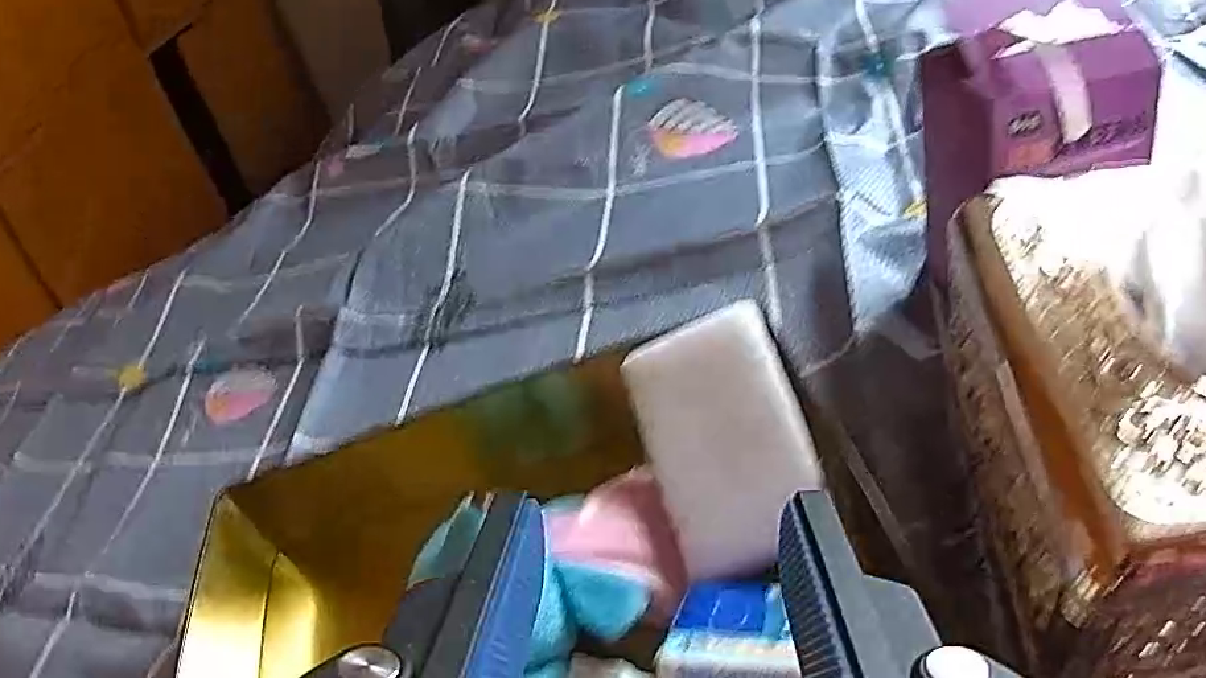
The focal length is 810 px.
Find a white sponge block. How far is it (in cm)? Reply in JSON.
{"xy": [717, 413], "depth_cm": 29.8}
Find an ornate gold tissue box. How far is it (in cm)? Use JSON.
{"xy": [1173, 526], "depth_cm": 16.1}
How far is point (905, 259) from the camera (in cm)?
41.3
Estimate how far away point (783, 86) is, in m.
0.60
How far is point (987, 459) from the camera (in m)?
0.25
